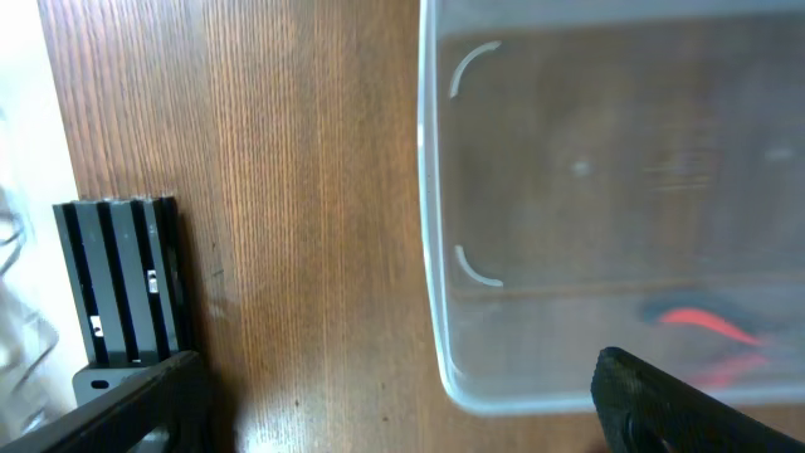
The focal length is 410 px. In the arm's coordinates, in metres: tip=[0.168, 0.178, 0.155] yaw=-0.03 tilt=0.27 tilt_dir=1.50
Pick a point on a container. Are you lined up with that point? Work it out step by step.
Container: pixel (610, 131)
Going straight down, the gripper lands at: (400, 232)
Error right in the image ≈ 0.127 m
Error up in the image ≈ 0.064 m
Image right, in the arm's axes = (cos(yaw), sin(yaw)) = (cos(-0.03), sin(-0.03)) = (1.000, -0.030)
Image up, in the arm's axes = (-sin(yaw), cos(yaw)) = (0.030, 1.000)
Move = error right * image right + error up * image up = 0.127 * (1.000, -0.030) + 0.064 * (0.030, 1.000) = (0.129, 0.060) m
New position = tip + move = (0.168, 0.178) + (0.129, 0.060) = (0.297, 0.238) m
Length of the move = sqrt(0.129^2 + 0.060^2) = 0.142 m
Lined up (within 0.02 m)? 0.142 >= 0.02, so no
